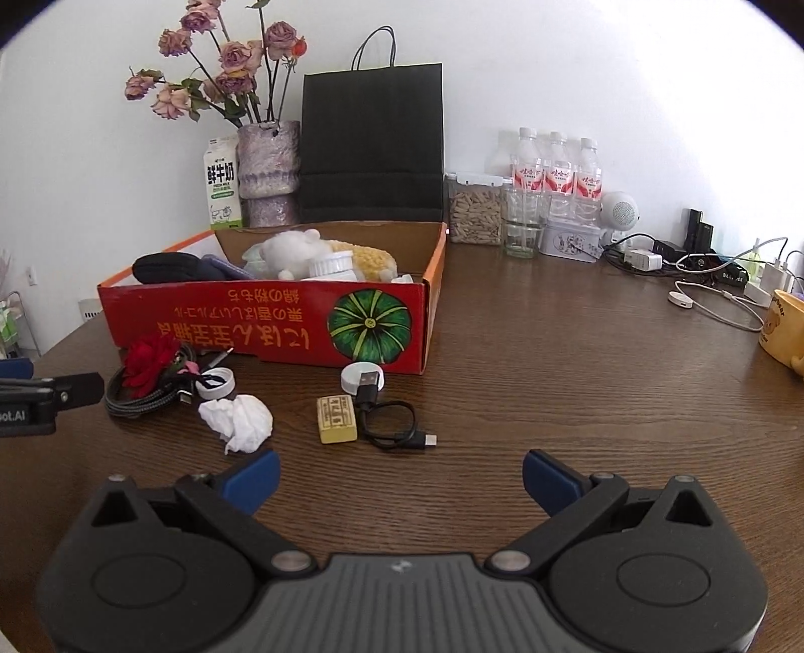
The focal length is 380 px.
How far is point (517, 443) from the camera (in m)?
0.213
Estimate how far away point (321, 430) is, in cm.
20.7
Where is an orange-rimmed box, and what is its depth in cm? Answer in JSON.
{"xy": [305, 323], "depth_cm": 26.0}
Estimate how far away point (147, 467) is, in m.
0.186
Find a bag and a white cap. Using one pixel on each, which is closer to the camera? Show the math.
Bag: at (372, 128), depth ~ 54.6 cm
White cap: at (339, 261), depth ~ 29.9 cm
Comparison: 29.9 < 54.6
Closer to the camera: white cap
